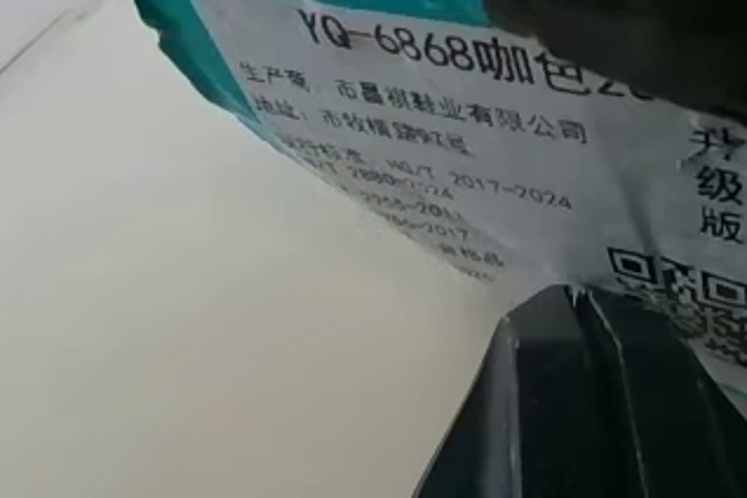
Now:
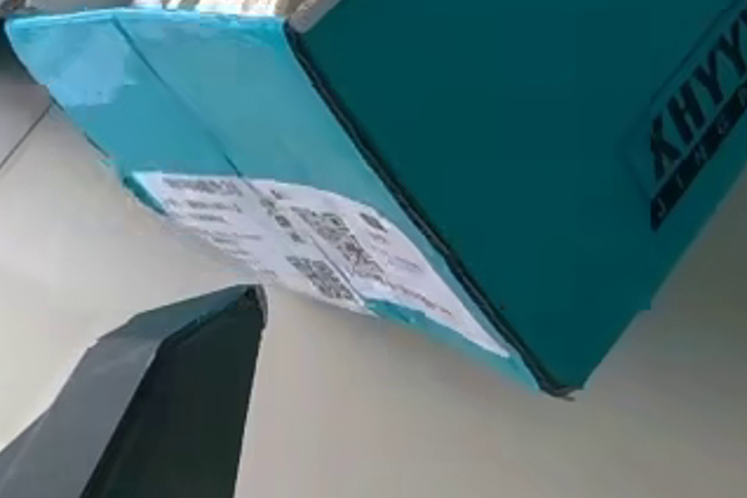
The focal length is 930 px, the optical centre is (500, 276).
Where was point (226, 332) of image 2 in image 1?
on the gripper
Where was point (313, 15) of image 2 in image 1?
out of view
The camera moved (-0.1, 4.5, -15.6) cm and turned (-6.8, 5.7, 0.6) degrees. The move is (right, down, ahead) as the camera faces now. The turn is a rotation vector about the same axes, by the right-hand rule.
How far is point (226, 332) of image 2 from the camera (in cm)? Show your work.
Same point in image 1: it moves with the camera, so can't triangulate
Estimated depth ≈ 8.7 cm
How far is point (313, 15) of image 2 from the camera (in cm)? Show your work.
Same point in image 1: out of view, so can't triangulate
Estimated depth ≈ 11.0 cm
